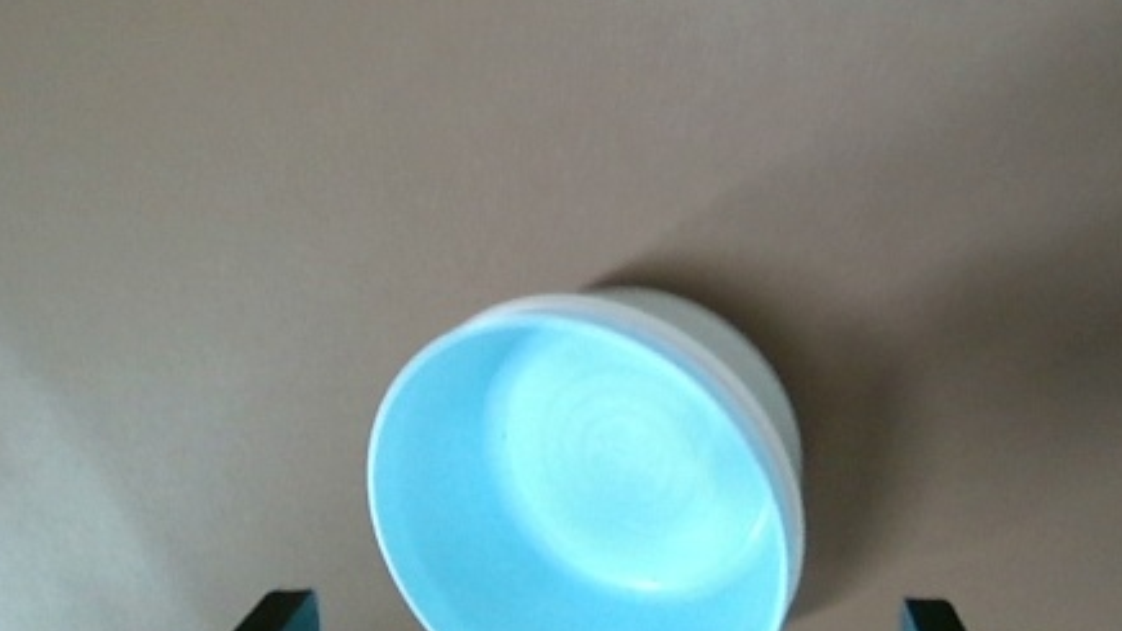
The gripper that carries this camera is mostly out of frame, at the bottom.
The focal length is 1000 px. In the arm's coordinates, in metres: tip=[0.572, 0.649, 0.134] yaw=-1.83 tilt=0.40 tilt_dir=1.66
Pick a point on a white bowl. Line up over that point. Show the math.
White bowl: at (760, 410)
Going straight down, the gripper lands at: (815, 354)
Gap right in the picture ≈ -0.004 m
Gap up in the picture ≈ -0.002 m
Picture right, in the arm's axes = (cos(yaw), sin(yaw)) = (cos(-1.83), sin(-1.83)) = (-0.256, -0.967)
Picture up, in the arm's axes = (-sin(yaw), cos(yaw)) = (0.967, -0.256)
Move = gap right × picture right + gap up × picture up = -0.004 × (-0.256, -0.967) + (-0.002) × (0.967, -0.256) = (-0.001, 0.004) m
Goal = tip + move = (0.572, 0.649) + (-0.001, 0.004) = (0.571, 0.653) m
Length of the move = √((-0.001)² + 0.004²) = 0.004 m
Lined up to begin with (within 0.02 m)? 0.004 < 0.02, so yes
